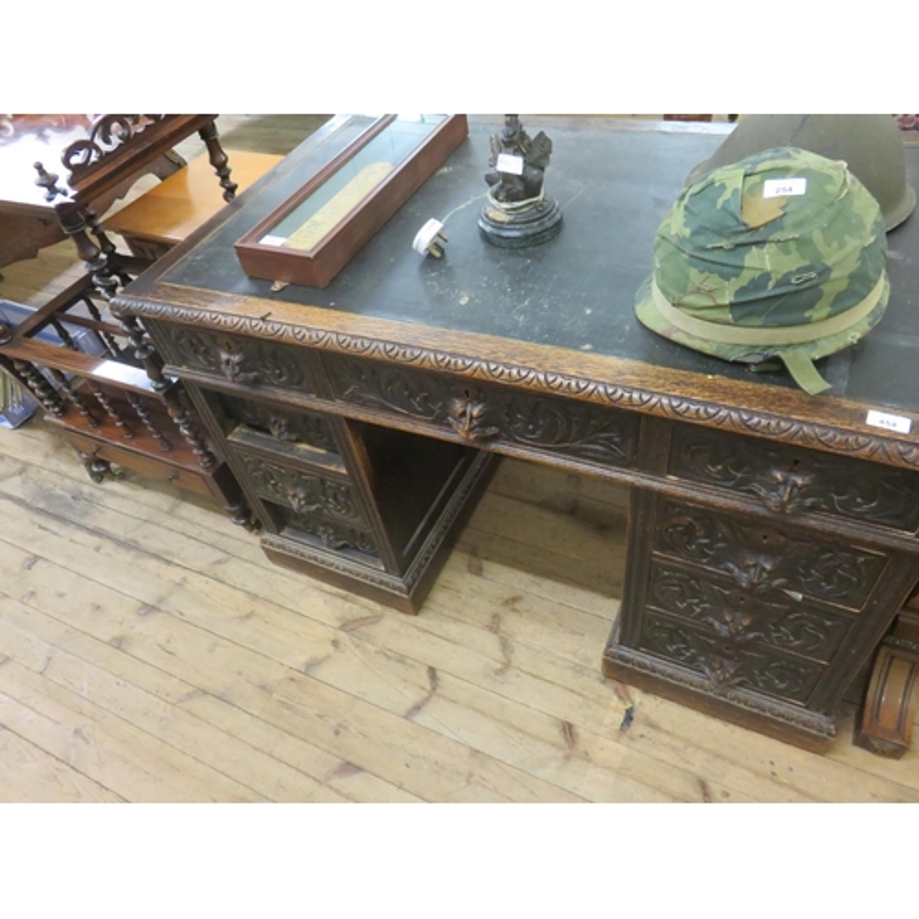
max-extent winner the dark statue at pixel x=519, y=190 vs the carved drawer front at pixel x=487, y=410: The carved drawer front.
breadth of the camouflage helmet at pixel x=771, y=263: 1.0 ft.
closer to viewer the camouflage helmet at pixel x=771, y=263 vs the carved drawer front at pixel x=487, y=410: The camouflage helmet.
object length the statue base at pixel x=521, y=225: 0.4 ft.
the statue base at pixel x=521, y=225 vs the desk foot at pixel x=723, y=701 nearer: The statue base.
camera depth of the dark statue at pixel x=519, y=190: 4.7 ft.
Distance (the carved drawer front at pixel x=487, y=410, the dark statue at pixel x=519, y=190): 1.1 ft.
